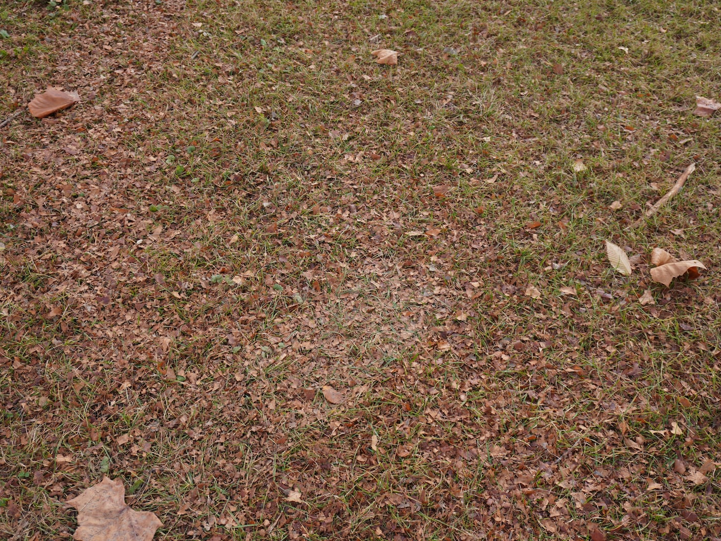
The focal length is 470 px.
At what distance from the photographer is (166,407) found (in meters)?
2.41

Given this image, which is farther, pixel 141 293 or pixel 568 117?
pixel 568 117

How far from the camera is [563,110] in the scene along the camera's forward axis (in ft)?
12.0

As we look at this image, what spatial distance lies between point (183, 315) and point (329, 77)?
2.27 meters

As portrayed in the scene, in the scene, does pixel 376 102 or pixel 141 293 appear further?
pixel 376 102

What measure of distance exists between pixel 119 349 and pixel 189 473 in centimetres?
79

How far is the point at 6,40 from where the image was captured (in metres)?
3.84

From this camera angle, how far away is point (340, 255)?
296 cm

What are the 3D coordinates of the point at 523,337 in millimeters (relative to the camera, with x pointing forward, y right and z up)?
(2663, 927, -384)

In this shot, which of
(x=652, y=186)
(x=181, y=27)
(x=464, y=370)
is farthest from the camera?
(x=181, y=27)

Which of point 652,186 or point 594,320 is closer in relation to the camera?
point 594,320

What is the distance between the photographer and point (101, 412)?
2.39m

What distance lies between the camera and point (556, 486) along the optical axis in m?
2.23

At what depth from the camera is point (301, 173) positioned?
10.8 ft

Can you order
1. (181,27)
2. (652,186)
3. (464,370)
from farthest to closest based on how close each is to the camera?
(181,27), (652,186), (464,370)

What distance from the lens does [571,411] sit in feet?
7.98

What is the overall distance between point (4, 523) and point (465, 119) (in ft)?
11.8

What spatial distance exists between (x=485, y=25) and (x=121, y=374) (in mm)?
4081

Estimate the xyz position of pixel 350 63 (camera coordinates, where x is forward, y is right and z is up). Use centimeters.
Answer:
(393, -8, 172)

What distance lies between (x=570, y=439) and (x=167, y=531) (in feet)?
6.40

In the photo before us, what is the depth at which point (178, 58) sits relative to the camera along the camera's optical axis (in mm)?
3847

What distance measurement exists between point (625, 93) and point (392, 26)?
2067 mm

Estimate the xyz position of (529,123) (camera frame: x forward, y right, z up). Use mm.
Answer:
(3578, 1296, 1125)
